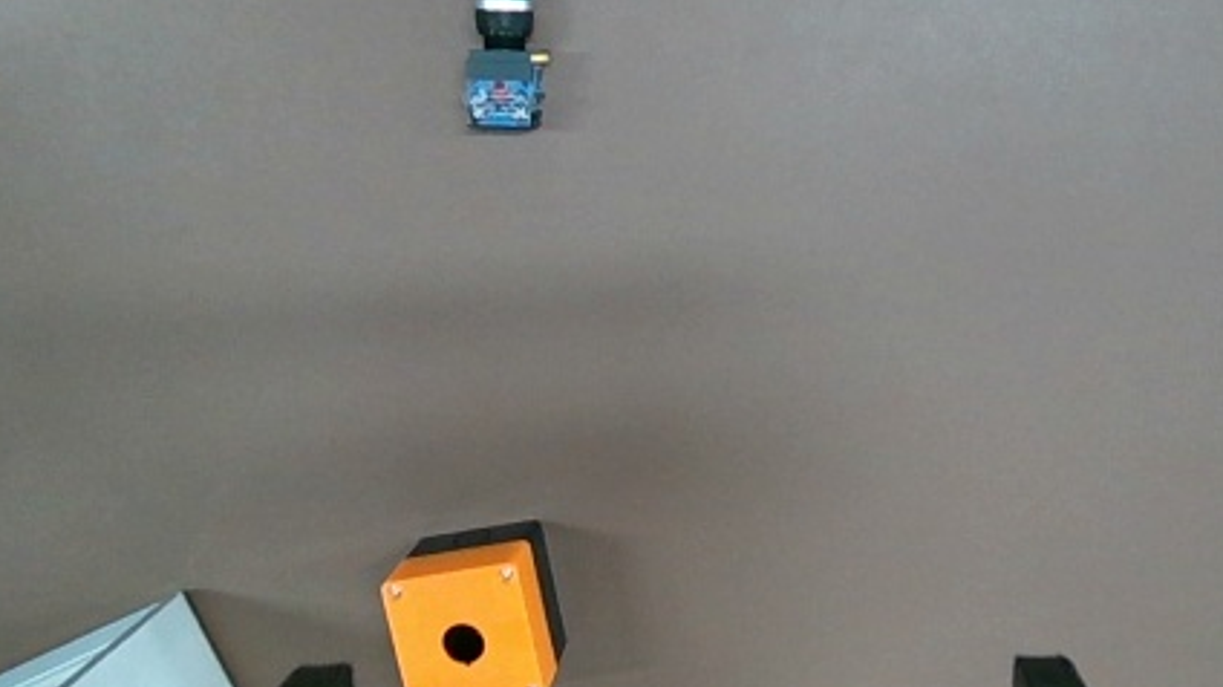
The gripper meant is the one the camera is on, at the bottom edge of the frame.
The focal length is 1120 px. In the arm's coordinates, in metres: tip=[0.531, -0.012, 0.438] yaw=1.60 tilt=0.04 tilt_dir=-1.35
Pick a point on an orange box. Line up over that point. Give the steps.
Orange box: at (474, 613)
Going straight down, the gripper lands at: (768, 280)
Offset right in the image ≈ -0.152 m
Offset up in the image ≈ -0.163 m
Image right, in the arm's axes = (cos(yaw), sin(yaw)) = (cos(1.60), sin(1.60)) = (-0.029, 1.000)
Image up, in the arm's axes = (-sin(yaw), cos(yaw)) = (-1.000, -0.029)
Move = offset right × image right + offset up × image up = -0.152 × (-0.029, 1.000) + (-0.163) × (-1.000, -0.029) = (0.167, -0.147) m
Target = tip + move = (0.531, -0.012) + (0.167, -0.147) = (0.698, -0.159) m
Distance to move = √(0.167² + (-0.147)²) = 0.222 m
Lined up before the move (within 0.02 m)? 0.222 ≥ 0.02, so no
